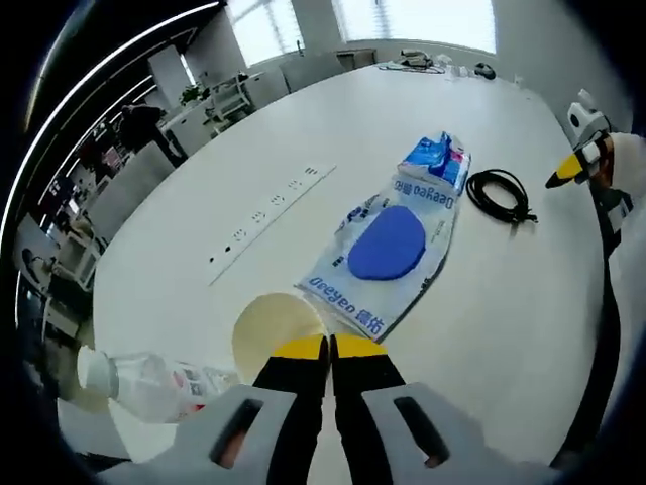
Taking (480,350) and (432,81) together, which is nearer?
(480,350)

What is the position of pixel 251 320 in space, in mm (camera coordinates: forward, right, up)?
(130, -52, -54)

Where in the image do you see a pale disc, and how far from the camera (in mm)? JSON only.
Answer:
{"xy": [275, 329], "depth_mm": 129}

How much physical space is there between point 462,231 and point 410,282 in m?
0.11

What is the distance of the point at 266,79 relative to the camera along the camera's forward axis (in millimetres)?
2421

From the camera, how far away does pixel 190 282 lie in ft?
0.93

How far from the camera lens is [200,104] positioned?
2.03 metres

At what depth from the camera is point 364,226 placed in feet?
0.86

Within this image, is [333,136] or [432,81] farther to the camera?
[432,81]

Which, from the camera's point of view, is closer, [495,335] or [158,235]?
[495,335]

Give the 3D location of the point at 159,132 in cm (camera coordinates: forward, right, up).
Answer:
(159.8, -190.4, 120.4)

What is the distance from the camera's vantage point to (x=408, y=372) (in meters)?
0.17

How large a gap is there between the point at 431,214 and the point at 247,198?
0.31 metres

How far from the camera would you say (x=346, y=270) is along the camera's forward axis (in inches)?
9.14

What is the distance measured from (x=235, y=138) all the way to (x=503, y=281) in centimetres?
75.2

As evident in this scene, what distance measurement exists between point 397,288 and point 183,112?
3.64 m

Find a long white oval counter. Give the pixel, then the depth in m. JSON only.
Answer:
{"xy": [304, 141], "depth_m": 0.452}

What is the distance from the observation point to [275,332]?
0.424 ft

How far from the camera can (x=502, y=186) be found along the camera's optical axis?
0.27 meters
